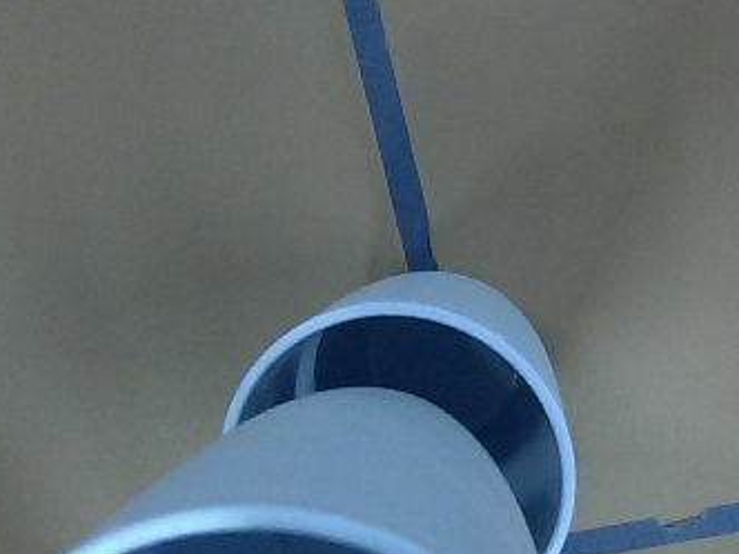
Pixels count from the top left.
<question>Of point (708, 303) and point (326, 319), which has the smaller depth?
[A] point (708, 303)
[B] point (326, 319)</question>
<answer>[B] point (326, 319)</answer>
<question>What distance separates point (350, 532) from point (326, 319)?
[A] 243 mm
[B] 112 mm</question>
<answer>[B] 112 mm</answer>
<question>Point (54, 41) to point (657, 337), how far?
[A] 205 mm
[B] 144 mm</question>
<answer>[A] 205 mm</answer>
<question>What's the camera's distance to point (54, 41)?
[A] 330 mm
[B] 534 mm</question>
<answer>[A] 330 mm</answer>
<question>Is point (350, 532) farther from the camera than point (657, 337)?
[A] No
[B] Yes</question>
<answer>[A] No</answer>
